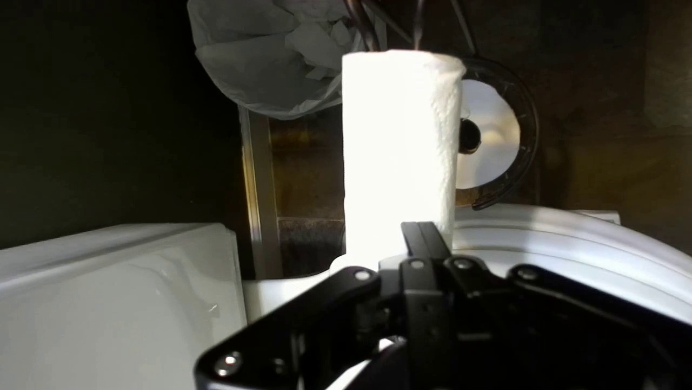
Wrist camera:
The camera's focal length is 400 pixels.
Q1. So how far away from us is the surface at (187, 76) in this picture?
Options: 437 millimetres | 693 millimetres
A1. 693 millimetres

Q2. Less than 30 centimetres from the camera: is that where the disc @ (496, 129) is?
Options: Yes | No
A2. No

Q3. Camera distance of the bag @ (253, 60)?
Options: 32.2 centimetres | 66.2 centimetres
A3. 66.2 centimetres

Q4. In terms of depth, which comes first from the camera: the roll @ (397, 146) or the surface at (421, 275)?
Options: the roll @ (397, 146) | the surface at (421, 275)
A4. the surface at (421, 275)

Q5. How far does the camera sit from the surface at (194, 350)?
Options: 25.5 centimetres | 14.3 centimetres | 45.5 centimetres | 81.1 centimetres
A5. 45.5 centimetres

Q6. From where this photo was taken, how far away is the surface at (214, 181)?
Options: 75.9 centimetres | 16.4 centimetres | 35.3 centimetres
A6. 75.9 centimetres

